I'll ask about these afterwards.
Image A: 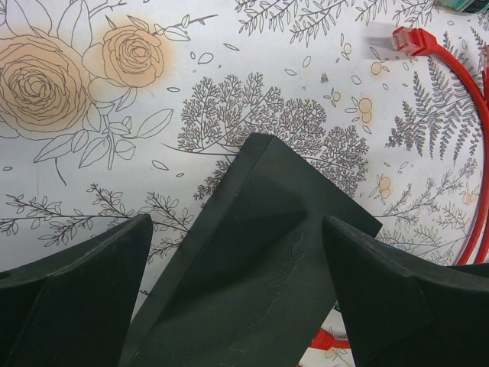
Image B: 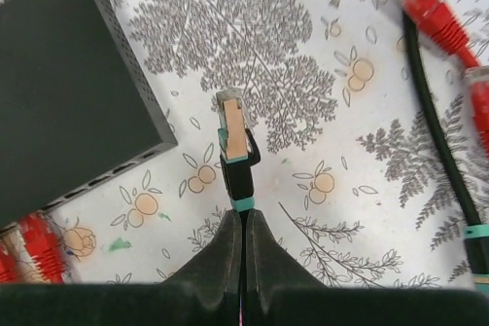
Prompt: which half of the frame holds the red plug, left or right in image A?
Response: right

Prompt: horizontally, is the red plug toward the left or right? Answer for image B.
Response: left

